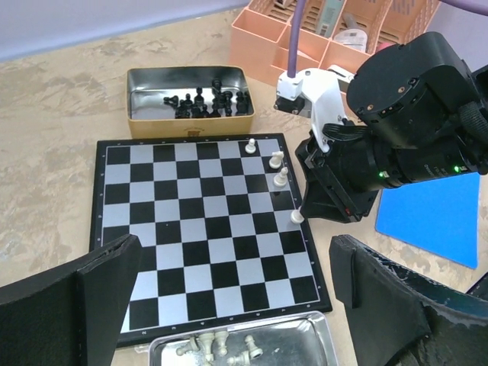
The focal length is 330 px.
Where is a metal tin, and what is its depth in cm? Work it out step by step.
Position in the image: (293, 338)
Endpoints: (157, 338), (331, 338)
Size in the image = 331 − 157 = 174 px
True size ≈ 19.9 cm
Depth = focal length × true size / size in the image = 330 × 19.9 / 174 = 37.7 cm
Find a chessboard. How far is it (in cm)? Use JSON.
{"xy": [187, 192], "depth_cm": 45.1}
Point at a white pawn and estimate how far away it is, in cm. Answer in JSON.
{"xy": [250, 149], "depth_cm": 50.2}
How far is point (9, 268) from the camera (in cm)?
37.9
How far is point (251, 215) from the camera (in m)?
0.448
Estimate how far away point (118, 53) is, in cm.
59.6
